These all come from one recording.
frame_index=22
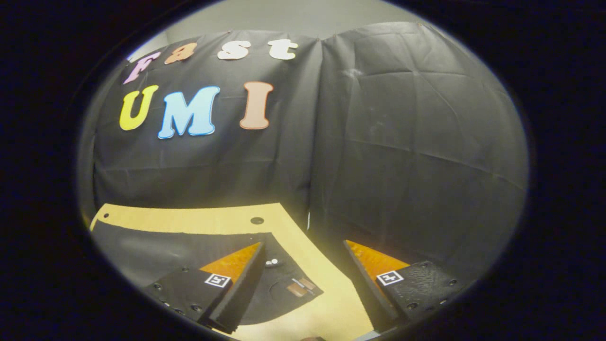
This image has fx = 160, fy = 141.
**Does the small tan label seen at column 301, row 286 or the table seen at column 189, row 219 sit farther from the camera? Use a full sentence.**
Ranking the small tan label seen at column 301, row 286 and the table seen at column 189, row 219 by depth, the farther comes out as the table.

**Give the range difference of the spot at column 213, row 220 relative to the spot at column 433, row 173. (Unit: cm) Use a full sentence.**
How much farther the spot at column 213, row 220 is than the spot at column 433, row 173 from the camera: 12.1 cm.

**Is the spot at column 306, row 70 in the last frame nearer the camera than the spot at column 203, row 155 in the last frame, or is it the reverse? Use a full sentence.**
Looking at the spot at column 306, row 70 in the last frame and the spot at column 203, row 155 in the last frame, what sits nearer the lens is the spot at column 203, row 155 in the last frame.

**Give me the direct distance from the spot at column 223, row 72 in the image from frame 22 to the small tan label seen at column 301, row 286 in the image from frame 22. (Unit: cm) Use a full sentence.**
Measured in 3D, the distance from the spot at column 223, row 72 in the image from frame 22 to the small tan label seen at column 301, row 286 in the image from frame 22 is 111.6 cm.

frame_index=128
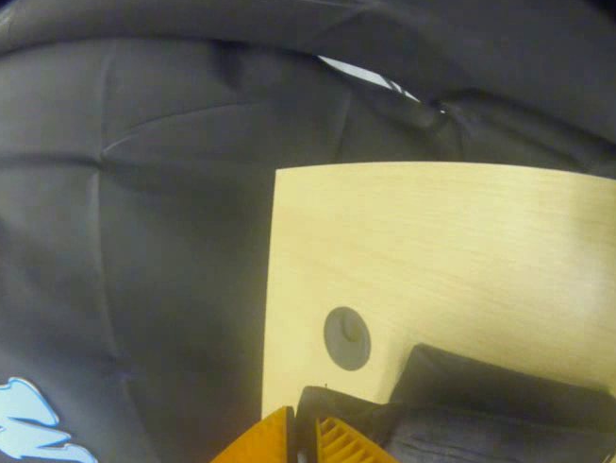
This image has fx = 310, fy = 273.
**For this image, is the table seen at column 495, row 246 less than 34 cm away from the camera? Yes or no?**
yes

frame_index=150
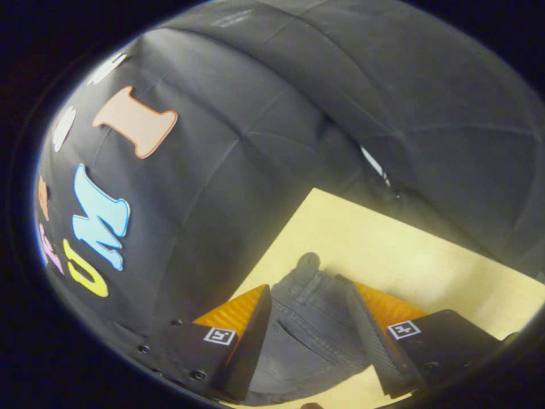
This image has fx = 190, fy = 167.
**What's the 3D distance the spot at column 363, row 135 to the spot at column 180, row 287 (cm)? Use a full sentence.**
A string stretched from the spot at column 363, row 135 to the spot at column 180, row 287 would measure 77.8 cm.

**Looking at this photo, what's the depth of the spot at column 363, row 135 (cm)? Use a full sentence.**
Along the camera's viewing axis, the spot at column 363, row 135 is 40.0 cm out.

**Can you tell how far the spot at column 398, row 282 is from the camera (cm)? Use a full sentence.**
The spot at column 398, row 282 sits 16.6 cm from the camera.

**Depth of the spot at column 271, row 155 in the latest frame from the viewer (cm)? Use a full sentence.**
The z-distance from the camera to the spot at column 271, row 155 in the latest frame is 51.4 cm.

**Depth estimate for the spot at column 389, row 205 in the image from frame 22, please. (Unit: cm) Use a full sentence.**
The photo places the spot at column 389, row 205 in the image from frame 22 at a depth of 51.5 cm.

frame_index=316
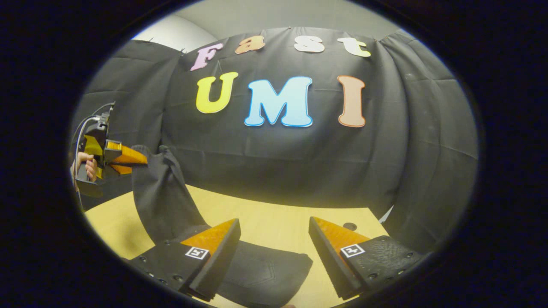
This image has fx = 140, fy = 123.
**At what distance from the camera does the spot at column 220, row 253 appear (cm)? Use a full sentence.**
From where the picture was taken, the spot at column 220, row 253 is about 6.5 cm away.

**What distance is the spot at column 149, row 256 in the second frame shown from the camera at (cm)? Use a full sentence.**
Seen from the camera, the spot at column 149, row 256 in the second frame shown lies at a depth of 39.5 cm.

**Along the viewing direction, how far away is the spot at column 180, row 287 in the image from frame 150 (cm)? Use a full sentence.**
The camera is separated from the spot at column 180, row 287 in the image from frame 150 by 51.6 cm.

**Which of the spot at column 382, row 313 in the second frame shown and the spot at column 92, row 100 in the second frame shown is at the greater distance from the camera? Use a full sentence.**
Between the spot at column 382, row 313 in the second frame shown and the spot at column 92, row 100 in the second frame shown, the greater distance from the camera belongs to the spot at column 92, row 100 in the second frame shown.

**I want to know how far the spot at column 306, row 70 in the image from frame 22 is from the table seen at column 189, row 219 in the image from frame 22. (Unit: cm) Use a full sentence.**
The actual distance between the spot at column 306, row 70 in the image from frame 22 and the table seen at column 189, row 219 in the image from frame 22 is close to 123.4 cm.

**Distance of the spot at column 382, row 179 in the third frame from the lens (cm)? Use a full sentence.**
The depth of the spot at column 382, row 179 in the third frame is 60.7 cm.

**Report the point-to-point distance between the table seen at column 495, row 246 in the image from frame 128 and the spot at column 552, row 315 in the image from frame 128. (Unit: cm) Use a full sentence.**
The table seen at column 495, row 246 in the image from frame 128 and the spot at column 552, row 315 in the image from frame 128 are 5.4 cm apart.

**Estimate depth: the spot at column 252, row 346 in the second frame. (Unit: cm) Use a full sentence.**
The camera sees the spot at column 252, row 346 in the second frame at a depth of 47.5 cm.

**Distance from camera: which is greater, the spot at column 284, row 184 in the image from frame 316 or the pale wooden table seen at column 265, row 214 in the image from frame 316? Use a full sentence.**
Out of the spot at column 284, row 184 in the image from frame 316 and the pale wooden table seen at column 265, row 214 in the image from frame 316, the one further from the camera is the spot at column 284, row 184 in the image from frame 316.

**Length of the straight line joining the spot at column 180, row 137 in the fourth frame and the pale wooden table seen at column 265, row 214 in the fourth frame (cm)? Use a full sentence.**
The vector from the spot at column 180, row 137 in the fourth frame to the pale wooden table seen at column 265, row 214 in the fourth frame has a length of 85.8 cm.

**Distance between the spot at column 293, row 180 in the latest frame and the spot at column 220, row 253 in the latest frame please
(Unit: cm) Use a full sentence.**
The segment joining the spot at column 293, row 180 in the latest frame and the spot at column 220, row 253 in the latest frame has a length of 68.0 cm.

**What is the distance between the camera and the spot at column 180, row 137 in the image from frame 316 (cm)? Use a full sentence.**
The spot at column 180, row 137 in the image from frame 316 appears at a camera distance of 83.7 cm.

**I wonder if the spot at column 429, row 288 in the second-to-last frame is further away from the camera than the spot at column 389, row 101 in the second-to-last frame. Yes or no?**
no

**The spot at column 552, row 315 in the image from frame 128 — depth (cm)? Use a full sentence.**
The z-distance from the camera to the spot at column 552, row 315 in the image from frame 128 is 11.1 cm.

